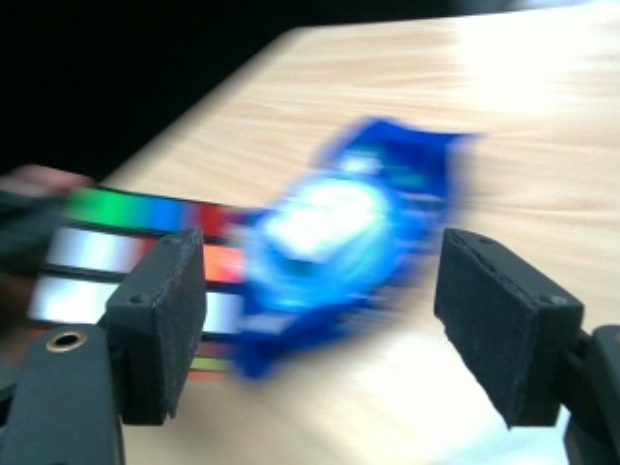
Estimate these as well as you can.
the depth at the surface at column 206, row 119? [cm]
54.8cm
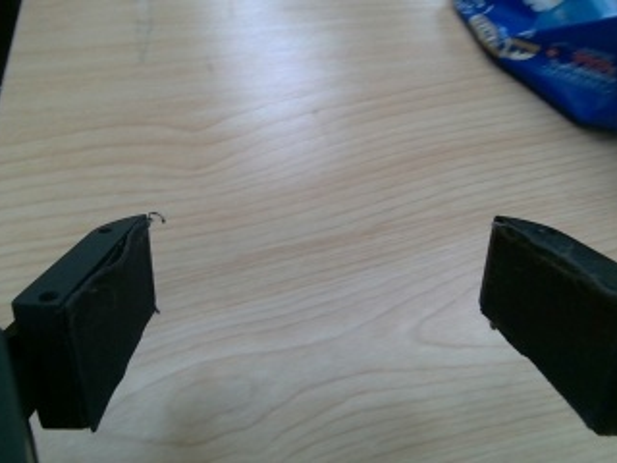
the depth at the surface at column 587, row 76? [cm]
20.9cm
